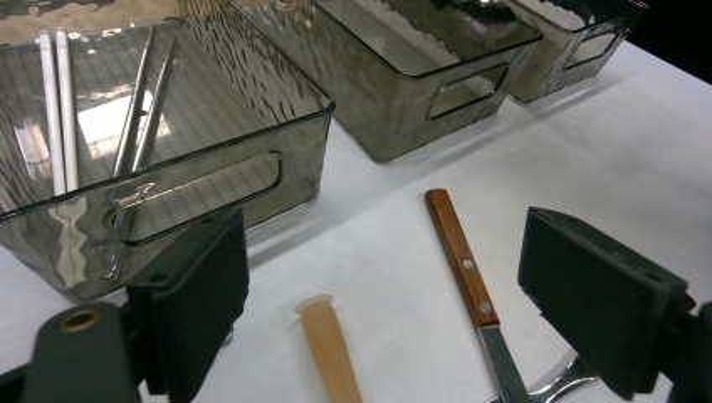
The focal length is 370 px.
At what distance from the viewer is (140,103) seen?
10.83 inches

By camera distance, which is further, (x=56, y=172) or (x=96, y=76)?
(x=96, y=76)

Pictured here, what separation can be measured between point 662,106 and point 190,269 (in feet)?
1.692

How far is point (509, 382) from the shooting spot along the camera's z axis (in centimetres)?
18.6

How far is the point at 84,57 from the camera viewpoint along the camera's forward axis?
11.73 inches

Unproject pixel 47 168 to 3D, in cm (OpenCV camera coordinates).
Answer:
(-19.3, -2.1, 22.6)

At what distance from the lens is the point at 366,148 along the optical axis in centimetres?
28.0

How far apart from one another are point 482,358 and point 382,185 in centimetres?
12.9

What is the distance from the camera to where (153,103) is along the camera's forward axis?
0.910 ft

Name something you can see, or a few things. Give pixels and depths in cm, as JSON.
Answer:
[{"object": "wooden-handled knife", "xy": [460, 256], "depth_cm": 22.6}, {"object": "pale silicone spoon", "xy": [328, 346], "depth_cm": 17.9}]

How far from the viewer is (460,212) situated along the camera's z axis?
261 millimetres

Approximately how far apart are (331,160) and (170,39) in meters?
0.201

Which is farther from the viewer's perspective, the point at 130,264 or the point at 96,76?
the point at 96,76

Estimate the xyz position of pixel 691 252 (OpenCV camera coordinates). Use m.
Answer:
(0.251, 0.038, 0.271)

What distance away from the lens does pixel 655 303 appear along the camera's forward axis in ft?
0.203

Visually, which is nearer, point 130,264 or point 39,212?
point 39,212

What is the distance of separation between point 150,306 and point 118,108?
265mm

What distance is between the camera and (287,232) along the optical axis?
0.748 ft
